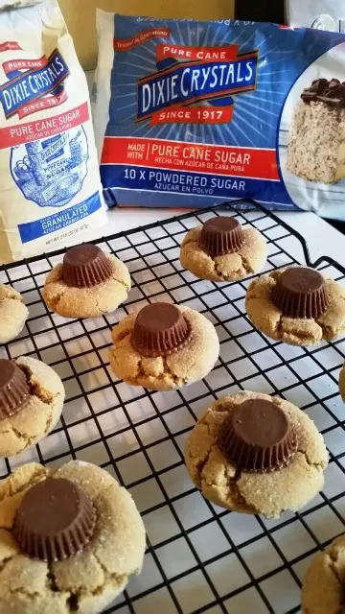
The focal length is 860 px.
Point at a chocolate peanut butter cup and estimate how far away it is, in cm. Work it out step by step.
Location: (54, 520)
Edge pixels: (27, 554), (80, 489)
Size in pixels = √((80 - 27)² + (554 - 489)²) = 84 px
True size ≈ 3.1 cm
Distance = focal length × true size / size in pixels = 860 × 3.1 / 84 = 31.7 cm
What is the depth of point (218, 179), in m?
0.495
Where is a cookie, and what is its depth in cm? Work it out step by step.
Location: (256, 455)
Edge pixels: (187, 439), (322, 470)
Size in pixels = √((322 - 187)² + (470 - 439)²) = 139 px
True size ≈ 5.5 cm
Distance = focal length × true size / size in pixels = 860 × 5.5 / 139 = 34.0 cm
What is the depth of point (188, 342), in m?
0.392
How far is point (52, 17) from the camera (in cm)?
44.2
